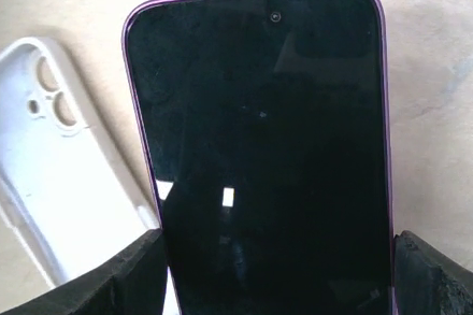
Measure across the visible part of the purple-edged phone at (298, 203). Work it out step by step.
Real span ≈ 6.9 cm
Opposite edges: (162, 219), (389, 194)
Span in pixels = √((389 − 162)² + (219 − 194)²) = 228 px
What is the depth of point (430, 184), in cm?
17.8
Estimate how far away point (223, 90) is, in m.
0.128
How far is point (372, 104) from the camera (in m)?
0.127
